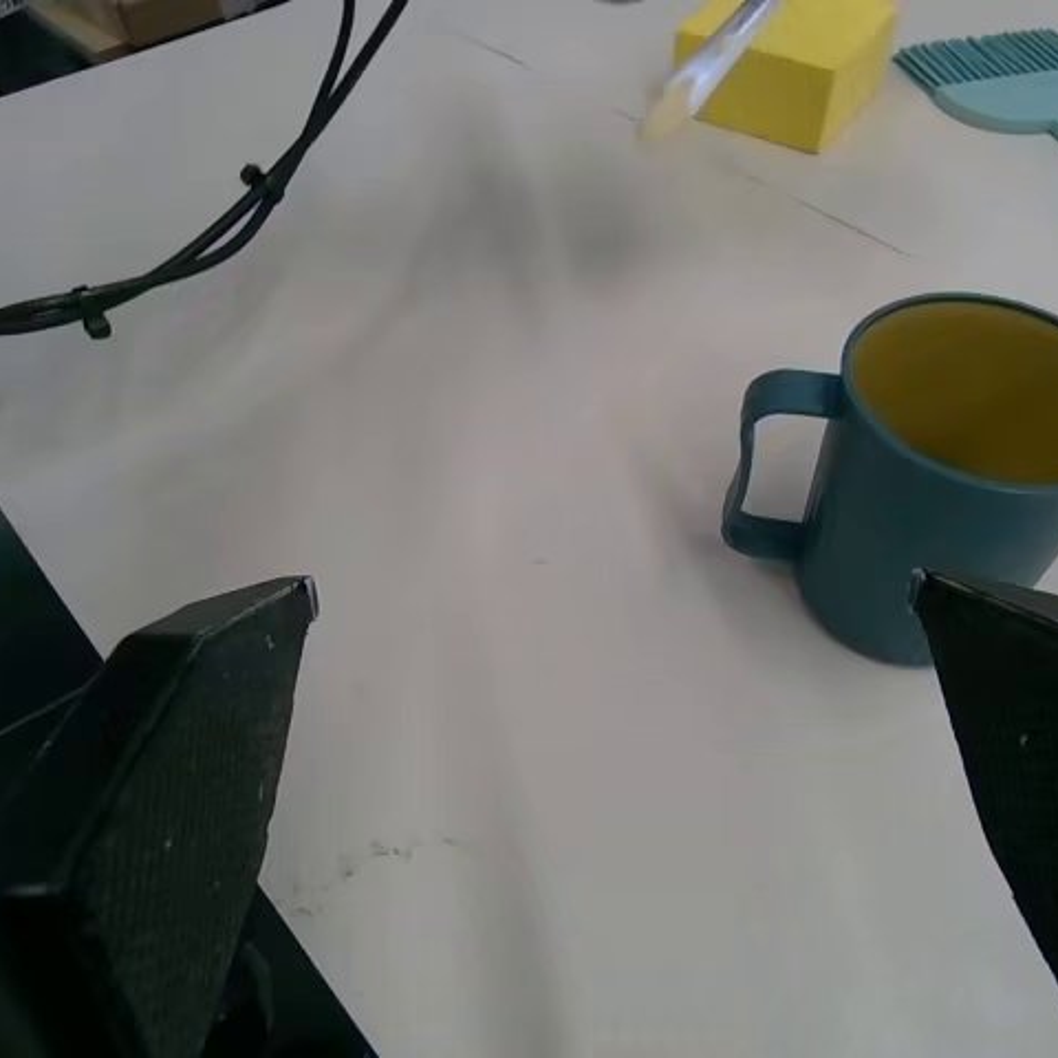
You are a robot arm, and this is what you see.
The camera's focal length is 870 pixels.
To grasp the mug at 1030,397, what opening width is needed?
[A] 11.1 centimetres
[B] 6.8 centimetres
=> A
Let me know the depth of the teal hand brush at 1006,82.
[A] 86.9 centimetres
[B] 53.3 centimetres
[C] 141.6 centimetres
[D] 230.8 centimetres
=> B
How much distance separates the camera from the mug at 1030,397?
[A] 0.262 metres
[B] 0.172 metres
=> A
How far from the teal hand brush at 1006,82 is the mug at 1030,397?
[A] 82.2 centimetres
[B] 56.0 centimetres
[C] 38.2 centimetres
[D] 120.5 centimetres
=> C
